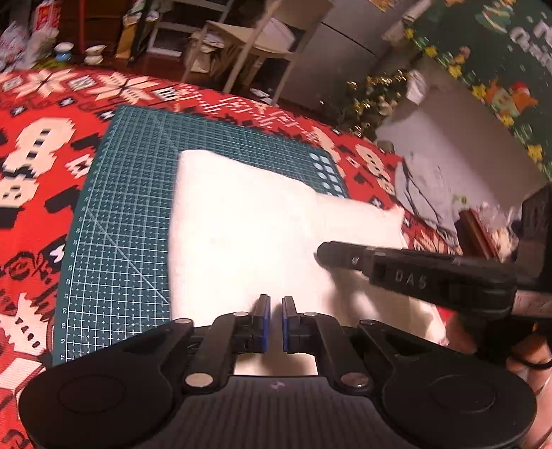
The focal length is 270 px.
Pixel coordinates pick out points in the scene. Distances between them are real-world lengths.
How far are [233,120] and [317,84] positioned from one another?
1542 mm

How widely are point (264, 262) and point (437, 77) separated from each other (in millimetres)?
1532

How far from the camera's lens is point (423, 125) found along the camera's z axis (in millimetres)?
1273

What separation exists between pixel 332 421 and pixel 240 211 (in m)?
0.168

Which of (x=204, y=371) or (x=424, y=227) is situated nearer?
(x=204, y=371)

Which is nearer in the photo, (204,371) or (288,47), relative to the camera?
(204,371)

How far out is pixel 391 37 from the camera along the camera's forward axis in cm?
116.4

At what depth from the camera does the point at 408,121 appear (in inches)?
54.08

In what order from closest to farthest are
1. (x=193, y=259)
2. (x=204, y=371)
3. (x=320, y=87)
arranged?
(x=204, y=371) → (x=193, y=259) → (x=320, y=87)

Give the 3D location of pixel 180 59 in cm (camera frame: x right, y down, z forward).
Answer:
(-64.4, -113.0, 145.5)

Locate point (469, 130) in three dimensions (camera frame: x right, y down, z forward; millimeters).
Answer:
(965, -490, 1006)

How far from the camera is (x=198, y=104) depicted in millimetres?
331

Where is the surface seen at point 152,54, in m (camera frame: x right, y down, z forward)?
(-0.850, -1.194, 1.411)

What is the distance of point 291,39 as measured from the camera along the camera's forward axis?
134.3 centimetres

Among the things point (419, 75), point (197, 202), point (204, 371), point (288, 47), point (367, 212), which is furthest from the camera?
point (288, 47)

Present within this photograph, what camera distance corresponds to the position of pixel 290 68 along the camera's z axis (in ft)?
3.759

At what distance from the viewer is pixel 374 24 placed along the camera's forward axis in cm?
122.3

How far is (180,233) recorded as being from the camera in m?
0.171

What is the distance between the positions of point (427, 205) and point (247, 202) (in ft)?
1.219

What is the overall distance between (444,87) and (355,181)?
1.287 m

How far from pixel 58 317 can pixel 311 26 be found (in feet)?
4.273

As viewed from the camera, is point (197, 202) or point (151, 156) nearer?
point (197, 202)

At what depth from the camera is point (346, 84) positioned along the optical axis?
1.593 meters
